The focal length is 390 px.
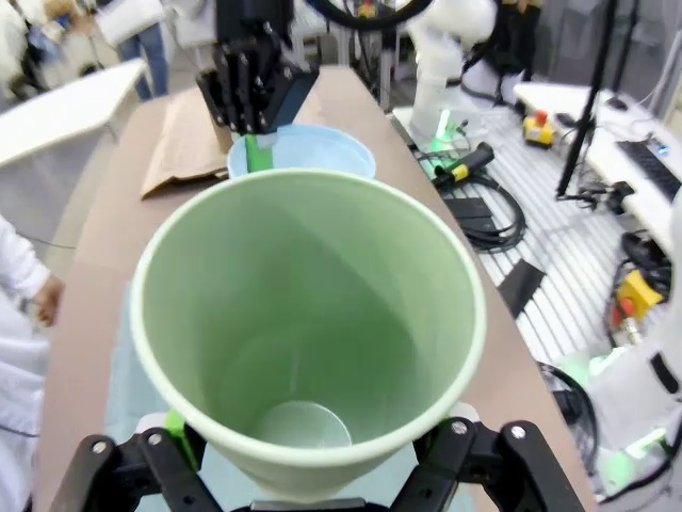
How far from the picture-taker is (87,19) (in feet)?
8.734

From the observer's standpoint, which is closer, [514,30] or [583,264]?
[583,264]

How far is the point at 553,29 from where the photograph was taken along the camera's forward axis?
260.8 centimetres

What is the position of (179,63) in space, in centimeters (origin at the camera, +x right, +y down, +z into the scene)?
(-162.4, -212.3, 349.1)

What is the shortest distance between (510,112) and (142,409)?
3.991 feet

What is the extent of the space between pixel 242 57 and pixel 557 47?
3740mm

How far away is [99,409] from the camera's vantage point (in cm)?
36.2

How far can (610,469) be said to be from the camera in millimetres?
386

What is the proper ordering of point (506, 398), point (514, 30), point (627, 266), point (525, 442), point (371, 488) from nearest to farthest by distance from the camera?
point (525, 442) → point (371, 488) → point (506, 398) → point (627, 266) → point (514, 30)

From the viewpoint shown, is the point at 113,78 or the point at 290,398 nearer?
the point at 290,398

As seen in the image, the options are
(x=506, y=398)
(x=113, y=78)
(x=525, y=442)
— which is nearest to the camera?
(x=525, y=442)

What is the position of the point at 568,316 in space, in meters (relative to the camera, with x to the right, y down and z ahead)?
(0.409, 0.090, 0.583)

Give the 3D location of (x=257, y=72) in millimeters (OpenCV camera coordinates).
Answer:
(-57, -146, 265)

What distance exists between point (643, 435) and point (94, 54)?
435.3 centimetres

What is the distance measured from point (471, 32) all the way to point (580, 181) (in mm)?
455

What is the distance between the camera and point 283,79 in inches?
10.13

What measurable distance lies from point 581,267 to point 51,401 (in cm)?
89.7

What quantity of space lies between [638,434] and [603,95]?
1.250 metres

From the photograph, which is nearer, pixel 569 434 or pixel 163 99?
pixel 569 434

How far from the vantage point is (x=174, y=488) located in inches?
3.00

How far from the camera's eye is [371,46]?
220.9cm

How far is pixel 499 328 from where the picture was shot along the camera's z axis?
421 mm

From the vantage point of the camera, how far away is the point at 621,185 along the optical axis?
0.723 m
